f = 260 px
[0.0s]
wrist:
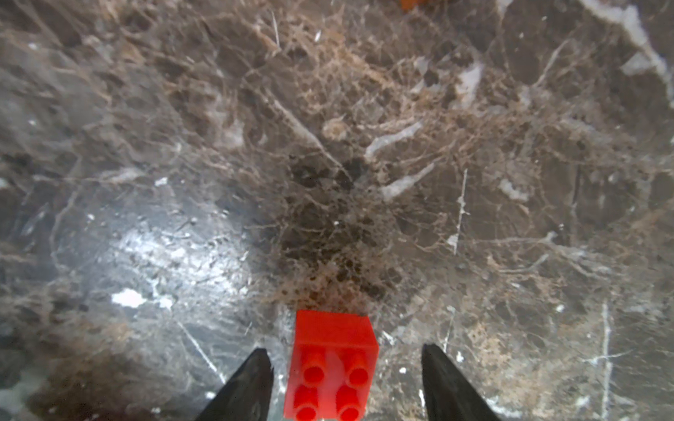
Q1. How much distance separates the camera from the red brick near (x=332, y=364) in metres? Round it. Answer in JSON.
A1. {"result_m": 0.09}

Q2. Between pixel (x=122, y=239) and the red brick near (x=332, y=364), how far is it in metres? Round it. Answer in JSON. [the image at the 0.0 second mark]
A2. {"result_m": 0.09}

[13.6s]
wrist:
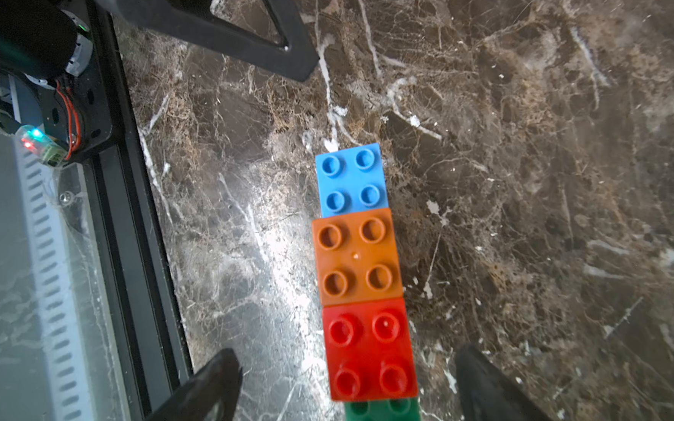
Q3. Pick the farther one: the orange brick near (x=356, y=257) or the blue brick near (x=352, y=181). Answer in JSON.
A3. {"result": "blue brick"}

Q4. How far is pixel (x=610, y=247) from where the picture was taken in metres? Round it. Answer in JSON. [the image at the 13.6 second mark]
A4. {"result_m": 0.16}

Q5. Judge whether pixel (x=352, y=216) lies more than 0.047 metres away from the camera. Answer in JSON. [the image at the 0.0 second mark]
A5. {"result": true}

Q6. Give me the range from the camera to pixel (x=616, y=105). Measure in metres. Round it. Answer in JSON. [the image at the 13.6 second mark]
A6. {"result_m": 0.17}

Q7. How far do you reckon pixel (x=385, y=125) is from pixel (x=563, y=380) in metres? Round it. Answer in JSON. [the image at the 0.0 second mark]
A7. {"result_m": 0.17}

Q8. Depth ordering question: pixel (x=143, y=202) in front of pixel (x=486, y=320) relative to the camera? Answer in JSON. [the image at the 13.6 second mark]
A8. {"result": false}

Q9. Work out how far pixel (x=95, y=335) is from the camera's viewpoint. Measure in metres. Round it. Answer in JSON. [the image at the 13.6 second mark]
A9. {"result_m": 0.22}

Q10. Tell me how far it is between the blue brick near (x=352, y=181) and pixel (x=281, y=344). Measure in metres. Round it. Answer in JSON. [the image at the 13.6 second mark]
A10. {"result_m": 0.14}

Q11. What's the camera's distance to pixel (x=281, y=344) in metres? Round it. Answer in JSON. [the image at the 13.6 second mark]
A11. {"result_m": 0.19}

